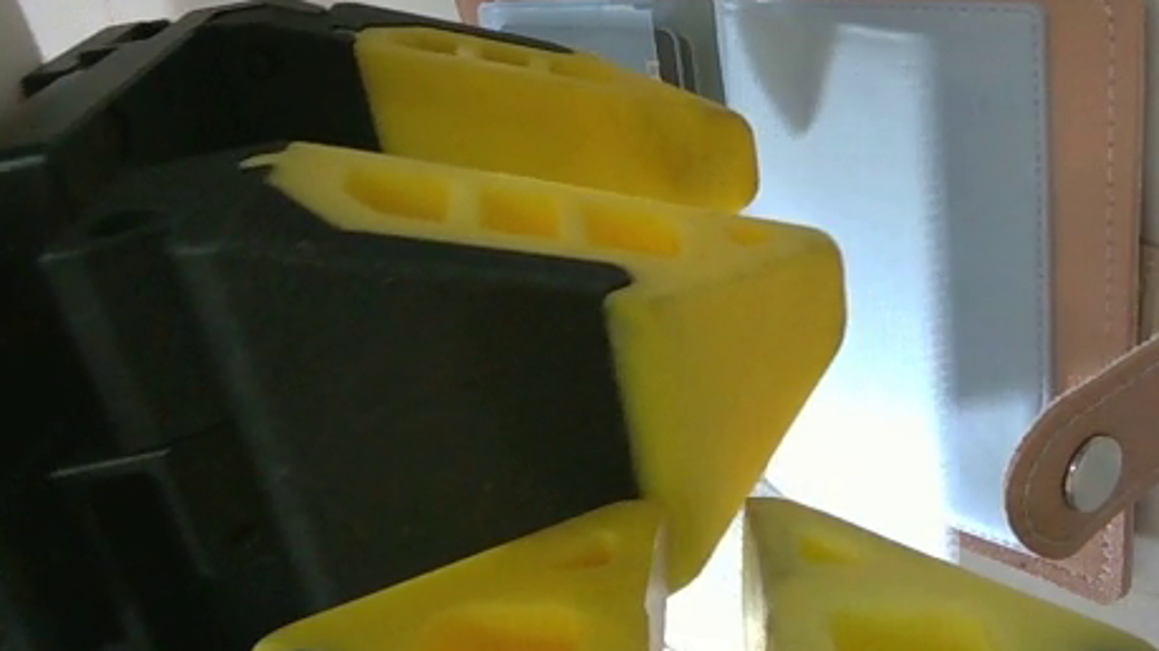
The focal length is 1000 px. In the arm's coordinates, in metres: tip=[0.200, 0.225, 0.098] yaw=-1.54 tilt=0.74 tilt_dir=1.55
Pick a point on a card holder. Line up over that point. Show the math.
Card holder: at (1119, 410)
Going straight down, the gripper lands at: (1066, 258)
Offset right in the picture ≈ 0.019 m
Offset up in the picture ≈ -0.005 m
Picture right, in the arm's axes = (cos(yaw), sin(yaw)) = (cos(-1.54), sin(-1.54)) = (0.031, -1.000)
Picture up, in the arm's axes = (-sin(yaw), cos(yaw)) = (1.000, 0.031)
Move = offset right · picture right + offset up · picture up = 0.019 · (0.031, -1.000) + (-0.005) · (1.000, 0.031) = (-0.004, -0.019) m
Target = tip + move = (0.200, 0.225) + (-0.004, -0.019) = (0.196, 0.206) m
Distance to move = √((-0.004)² + (-0.019)²) = 0.019 m
Lined up already (within 0.02 m)? 0.019 < 0.02, so yes
